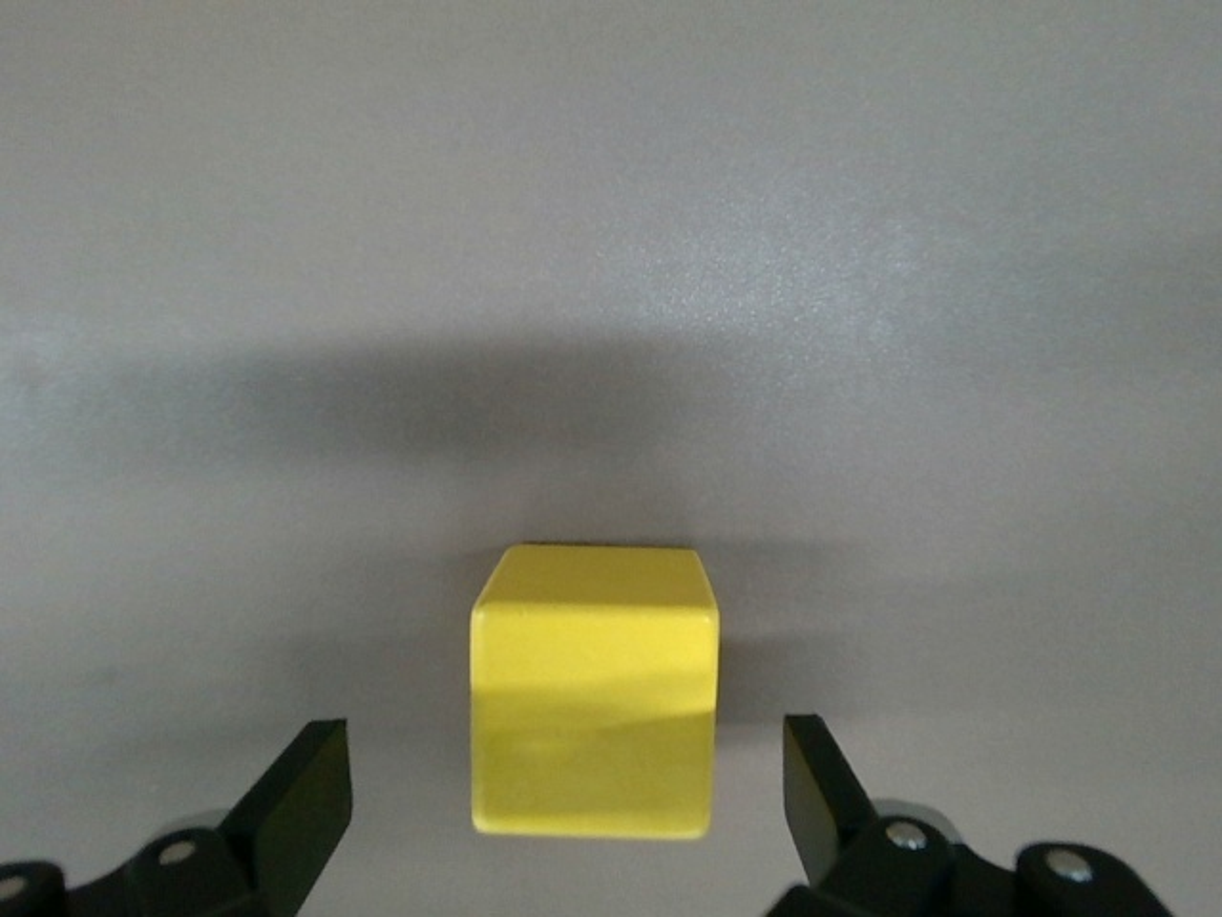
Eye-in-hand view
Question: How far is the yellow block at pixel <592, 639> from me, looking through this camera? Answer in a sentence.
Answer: The camera sees the yellow block at pixel <592, 639> at a depth of 5.9 inches.

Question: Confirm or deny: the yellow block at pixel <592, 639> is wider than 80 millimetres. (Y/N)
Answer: N

